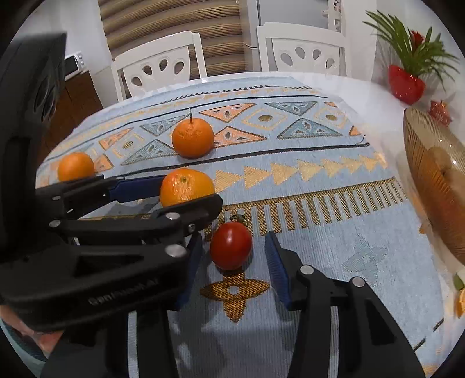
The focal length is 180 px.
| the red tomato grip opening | 2.6 cm. |
